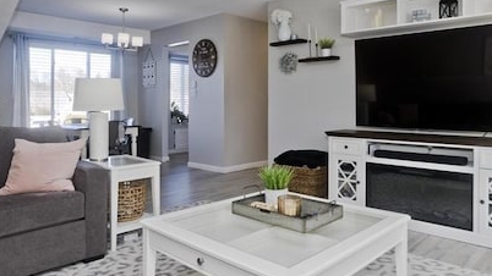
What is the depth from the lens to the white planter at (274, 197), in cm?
213.7
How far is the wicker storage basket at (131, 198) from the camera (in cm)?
311.1
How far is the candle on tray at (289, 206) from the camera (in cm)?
193.8
